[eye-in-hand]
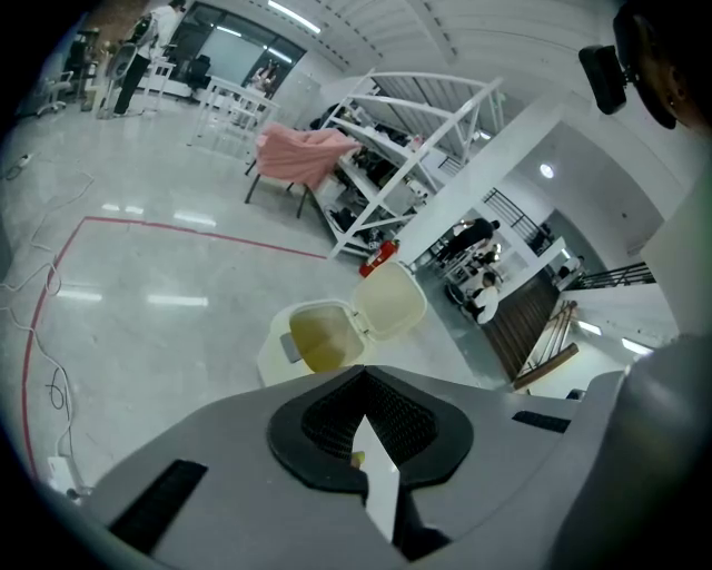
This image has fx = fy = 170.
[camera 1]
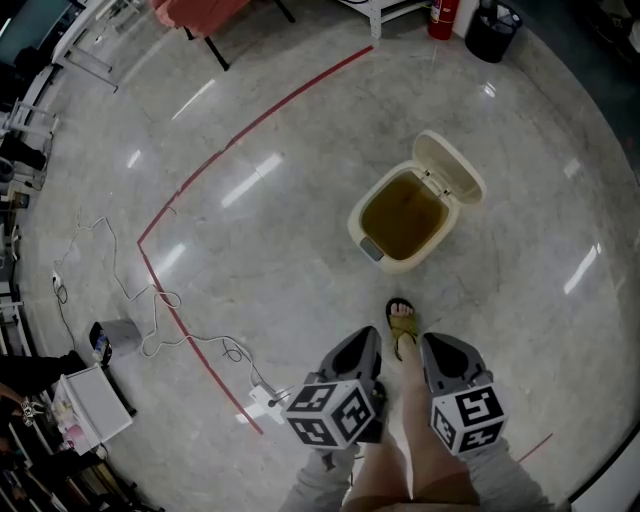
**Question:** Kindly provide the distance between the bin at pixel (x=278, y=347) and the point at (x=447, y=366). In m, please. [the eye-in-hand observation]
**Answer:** around 1.42 m

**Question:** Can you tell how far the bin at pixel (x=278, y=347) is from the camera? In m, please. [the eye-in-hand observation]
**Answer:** around 0.34 m

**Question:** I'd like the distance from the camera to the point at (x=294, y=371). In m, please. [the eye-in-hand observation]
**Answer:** around 0.31 m

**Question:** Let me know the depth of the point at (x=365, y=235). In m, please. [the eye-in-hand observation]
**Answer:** around 1.67 m

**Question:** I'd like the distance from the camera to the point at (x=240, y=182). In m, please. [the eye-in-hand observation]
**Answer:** around 1.20 m

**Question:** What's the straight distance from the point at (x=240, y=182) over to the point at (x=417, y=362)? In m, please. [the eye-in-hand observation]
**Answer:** around 2.18 m

